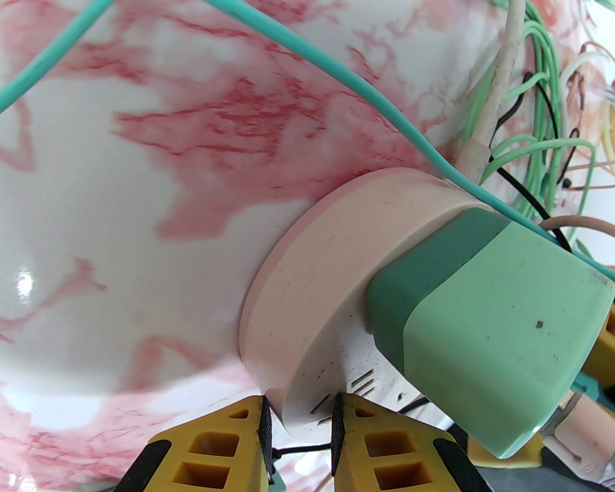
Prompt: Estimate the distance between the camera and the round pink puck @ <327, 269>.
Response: 74mm

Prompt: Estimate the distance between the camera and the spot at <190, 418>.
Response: 102mm

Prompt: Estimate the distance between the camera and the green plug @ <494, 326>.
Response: 52mm

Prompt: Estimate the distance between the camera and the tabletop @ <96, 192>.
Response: 55mm

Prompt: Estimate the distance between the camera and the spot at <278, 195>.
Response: 79mm

